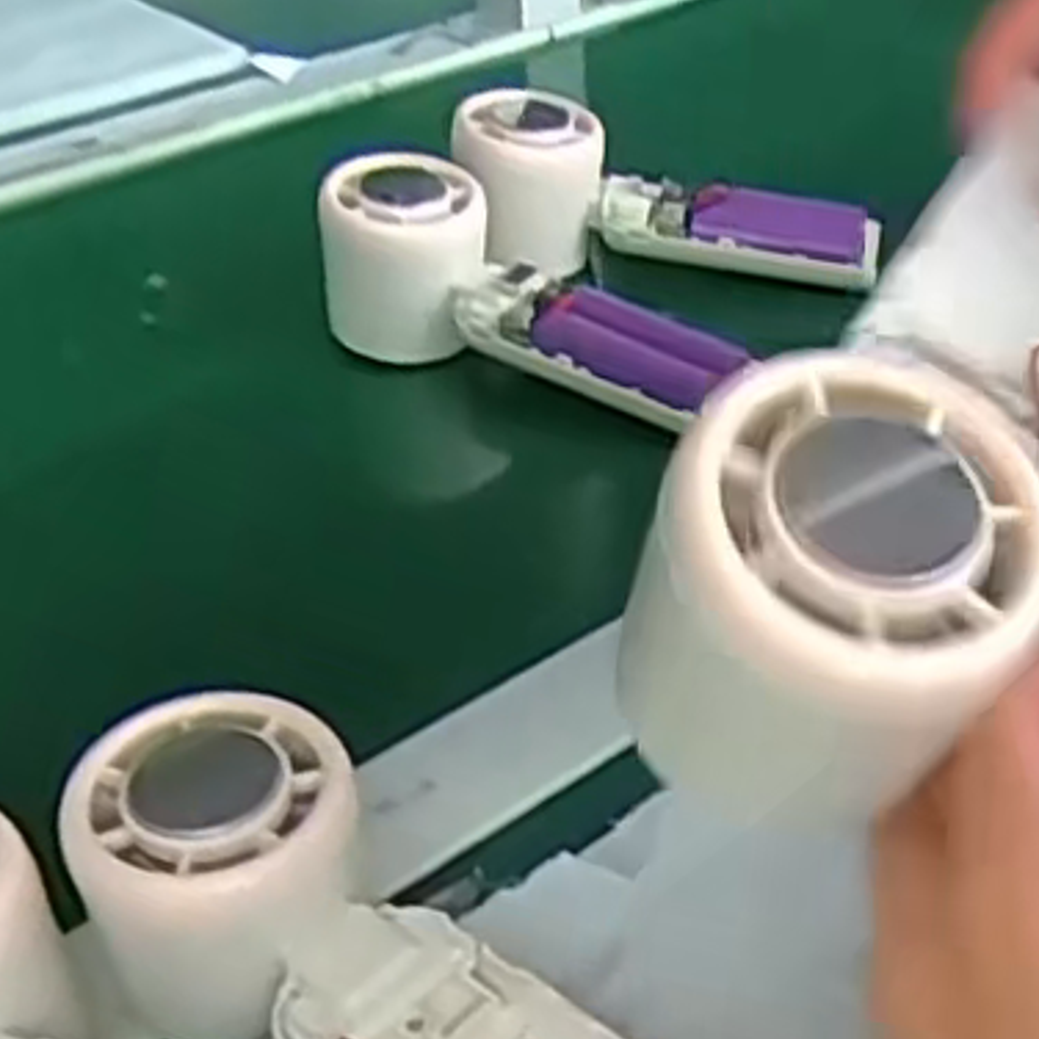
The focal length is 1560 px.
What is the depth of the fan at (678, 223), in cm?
58.7
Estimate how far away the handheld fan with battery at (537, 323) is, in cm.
53.1
